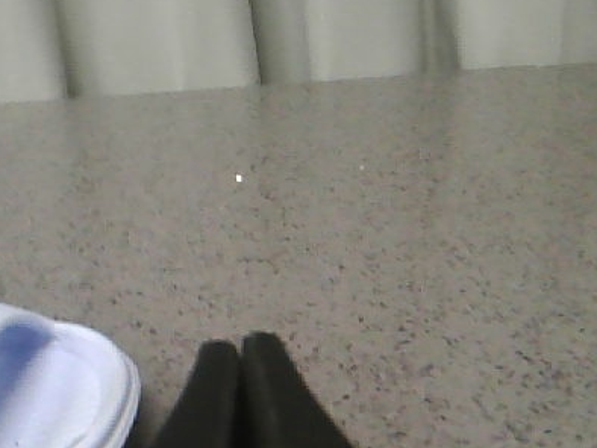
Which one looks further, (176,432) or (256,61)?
(256,61)

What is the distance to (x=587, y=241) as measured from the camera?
344 mm

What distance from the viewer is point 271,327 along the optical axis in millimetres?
294

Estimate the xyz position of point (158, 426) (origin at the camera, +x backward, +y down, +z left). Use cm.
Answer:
(-24.7, 6.7, 4.7)

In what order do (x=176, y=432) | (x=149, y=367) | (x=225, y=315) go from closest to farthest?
(x=176, y=432) < (x=149, y=367) < (x=225, y=315)

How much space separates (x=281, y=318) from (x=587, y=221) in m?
0.159

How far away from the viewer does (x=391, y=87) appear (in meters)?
0.589

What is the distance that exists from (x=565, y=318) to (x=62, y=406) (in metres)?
0.185

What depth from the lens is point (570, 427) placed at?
238 millimetres

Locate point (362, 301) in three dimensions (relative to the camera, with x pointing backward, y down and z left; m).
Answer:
(-0.307, 0.032, -0.026)

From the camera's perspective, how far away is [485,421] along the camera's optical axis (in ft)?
0.792

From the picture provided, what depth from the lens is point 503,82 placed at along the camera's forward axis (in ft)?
1.892

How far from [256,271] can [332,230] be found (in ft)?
0.170

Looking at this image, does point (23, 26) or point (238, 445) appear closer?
point (238, 445)

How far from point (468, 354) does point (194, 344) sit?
0.332ft

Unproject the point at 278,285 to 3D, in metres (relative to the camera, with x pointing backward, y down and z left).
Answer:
(-0.322, 0.027, 0.009)

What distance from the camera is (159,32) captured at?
2.011 ft

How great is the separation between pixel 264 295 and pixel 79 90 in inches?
15.54

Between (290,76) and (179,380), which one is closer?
(179,380)

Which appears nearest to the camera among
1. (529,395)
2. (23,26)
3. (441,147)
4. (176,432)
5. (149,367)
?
(176,432)

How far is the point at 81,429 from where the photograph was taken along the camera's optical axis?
21.7cm

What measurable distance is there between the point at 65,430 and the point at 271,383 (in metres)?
0.145

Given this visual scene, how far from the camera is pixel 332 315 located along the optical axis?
0.299 metres
